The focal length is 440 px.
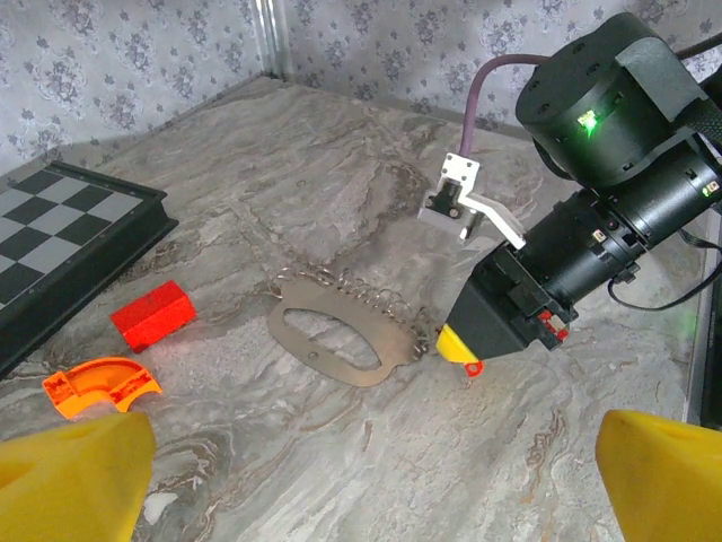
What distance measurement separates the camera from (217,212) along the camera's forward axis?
1.696ft

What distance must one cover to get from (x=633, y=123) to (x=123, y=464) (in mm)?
246

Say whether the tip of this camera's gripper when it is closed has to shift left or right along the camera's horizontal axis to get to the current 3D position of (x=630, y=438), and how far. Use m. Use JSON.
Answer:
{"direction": "right", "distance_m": 0.048}

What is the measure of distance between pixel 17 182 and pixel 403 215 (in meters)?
0.487

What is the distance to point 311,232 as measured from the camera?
0.487 meters

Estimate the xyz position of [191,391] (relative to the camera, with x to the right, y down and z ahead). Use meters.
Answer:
(-0.141, 0.096, 0.355)

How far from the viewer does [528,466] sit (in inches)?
12.01

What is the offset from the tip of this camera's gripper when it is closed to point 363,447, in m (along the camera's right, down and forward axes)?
(-0.003, 0.092, 0.225)

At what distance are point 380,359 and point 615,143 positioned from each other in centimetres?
23.3

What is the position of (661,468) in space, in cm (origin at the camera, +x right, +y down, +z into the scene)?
(5.0, 3.3, 7.4)

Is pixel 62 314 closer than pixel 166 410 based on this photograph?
No

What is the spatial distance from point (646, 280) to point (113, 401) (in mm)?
479

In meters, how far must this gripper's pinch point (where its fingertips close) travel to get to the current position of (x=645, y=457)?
0.051

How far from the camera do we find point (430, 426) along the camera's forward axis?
0.328 metres

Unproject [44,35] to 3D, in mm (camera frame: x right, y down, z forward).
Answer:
(-387, -283, 526)

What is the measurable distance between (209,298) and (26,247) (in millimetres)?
184

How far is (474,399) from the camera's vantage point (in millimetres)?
342

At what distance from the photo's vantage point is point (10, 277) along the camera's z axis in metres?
0.393

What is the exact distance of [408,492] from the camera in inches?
11.66

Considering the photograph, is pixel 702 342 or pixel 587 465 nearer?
pixel 587 465

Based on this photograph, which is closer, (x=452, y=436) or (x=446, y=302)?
(x=452, y=436)

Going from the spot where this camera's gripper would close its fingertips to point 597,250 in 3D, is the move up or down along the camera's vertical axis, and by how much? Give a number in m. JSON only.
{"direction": "up", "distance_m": 0.048}

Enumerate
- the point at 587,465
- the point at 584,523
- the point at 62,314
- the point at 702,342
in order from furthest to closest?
1. the point at 62,314
2. the point at 702,342
3. the point at 587,465
4. the point at 584,523

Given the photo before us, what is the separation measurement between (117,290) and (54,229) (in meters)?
0.090

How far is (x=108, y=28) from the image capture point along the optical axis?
58.3cm

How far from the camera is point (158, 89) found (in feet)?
2.211

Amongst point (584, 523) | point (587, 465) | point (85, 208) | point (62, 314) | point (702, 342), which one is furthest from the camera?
point (85, 208)
